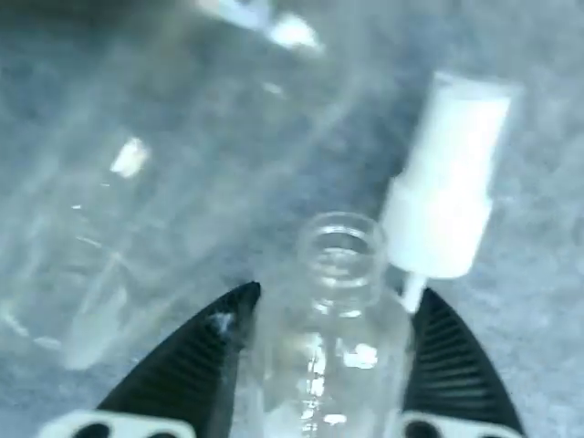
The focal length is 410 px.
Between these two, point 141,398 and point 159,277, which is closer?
point 141,398

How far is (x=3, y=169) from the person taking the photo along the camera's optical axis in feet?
0.364

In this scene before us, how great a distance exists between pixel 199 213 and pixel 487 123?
74mm

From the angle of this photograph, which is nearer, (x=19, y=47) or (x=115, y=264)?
(x=19, y=47)

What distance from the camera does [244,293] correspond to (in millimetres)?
115

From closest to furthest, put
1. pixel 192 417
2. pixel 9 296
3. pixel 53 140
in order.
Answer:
pixel 192 417
pixel 53 140
pixel 9 296

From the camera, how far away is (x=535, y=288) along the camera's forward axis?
11.6 centimetres

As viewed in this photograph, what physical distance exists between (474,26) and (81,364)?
0.159 meters

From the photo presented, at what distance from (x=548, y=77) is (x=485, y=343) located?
0.258 ft

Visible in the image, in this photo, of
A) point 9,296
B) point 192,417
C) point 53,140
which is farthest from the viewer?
point 9,296

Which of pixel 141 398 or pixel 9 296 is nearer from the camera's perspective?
pixel 141 398

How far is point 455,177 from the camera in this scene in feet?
0.297

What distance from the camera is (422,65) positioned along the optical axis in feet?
0.296

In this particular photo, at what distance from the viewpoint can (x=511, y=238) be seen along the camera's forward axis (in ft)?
0.357

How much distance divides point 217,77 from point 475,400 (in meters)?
0.089

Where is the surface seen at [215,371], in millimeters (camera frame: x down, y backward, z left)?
(34, -92, 19)

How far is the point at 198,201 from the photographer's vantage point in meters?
0.111

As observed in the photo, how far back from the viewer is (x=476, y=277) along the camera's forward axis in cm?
11.6

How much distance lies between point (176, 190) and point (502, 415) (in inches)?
3.57

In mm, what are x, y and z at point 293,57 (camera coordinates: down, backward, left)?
(-36, -91, 2)

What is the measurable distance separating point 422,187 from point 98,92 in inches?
3.17

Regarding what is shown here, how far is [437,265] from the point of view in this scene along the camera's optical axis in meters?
0.102

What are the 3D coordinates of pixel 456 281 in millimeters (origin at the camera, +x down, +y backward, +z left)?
(18, -117, -44)
